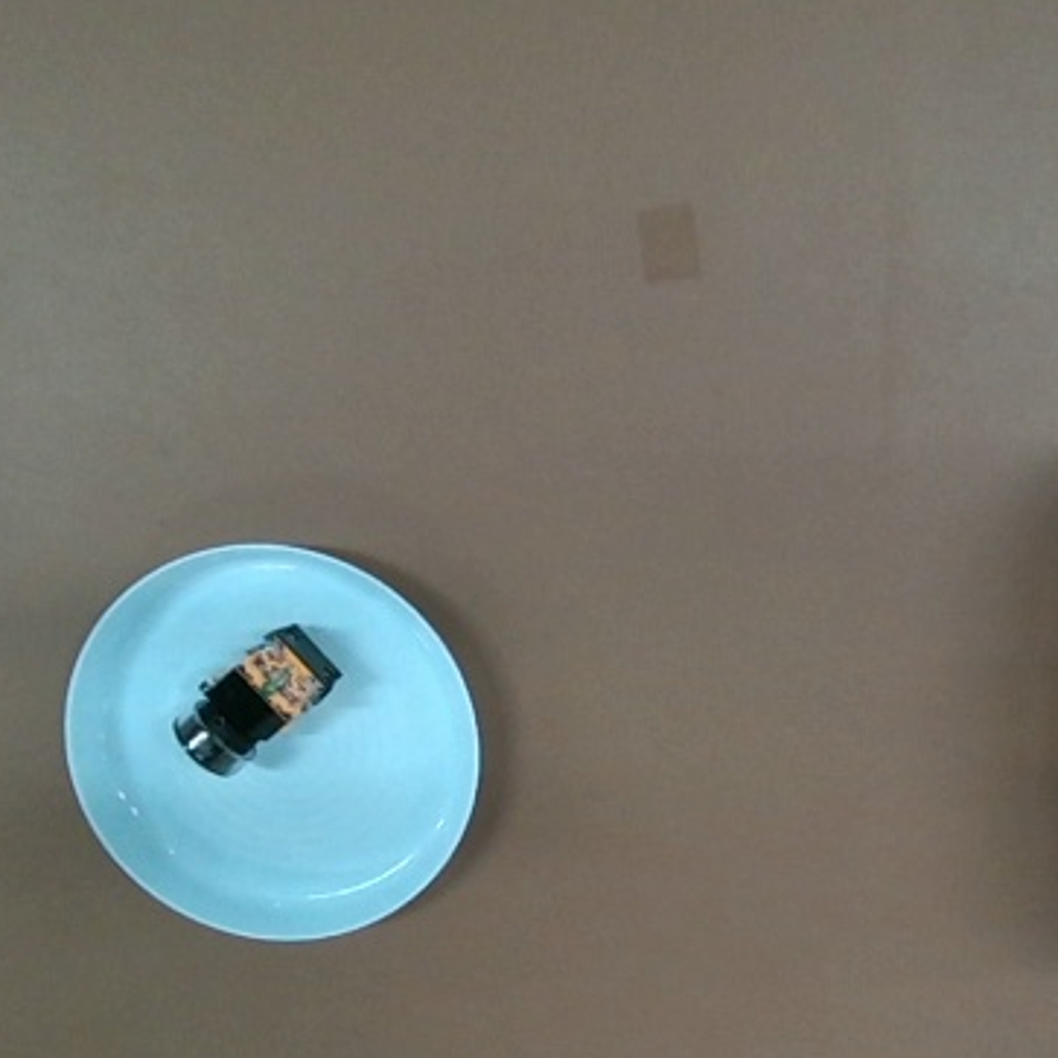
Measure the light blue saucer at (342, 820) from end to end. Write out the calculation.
Actual size ≈ 18.6 cm
Opposite edges: (65, 743), (476, 743)
Size in the image = 476 - 65 = 411 px
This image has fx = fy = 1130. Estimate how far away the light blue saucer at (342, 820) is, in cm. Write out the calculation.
Depth = focal length * actual size / size in the image = 1130 * 18.6 / 411 = 51.1 cm
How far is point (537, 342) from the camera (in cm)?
48.5
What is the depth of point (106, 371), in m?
0.49
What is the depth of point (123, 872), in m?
0.54
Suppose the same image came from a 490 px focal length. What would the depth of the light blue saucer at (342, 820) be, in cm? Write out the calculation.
Depth = focal length * actual size / size in the image = 490 * 18.6 / 411 = 22.2 cm
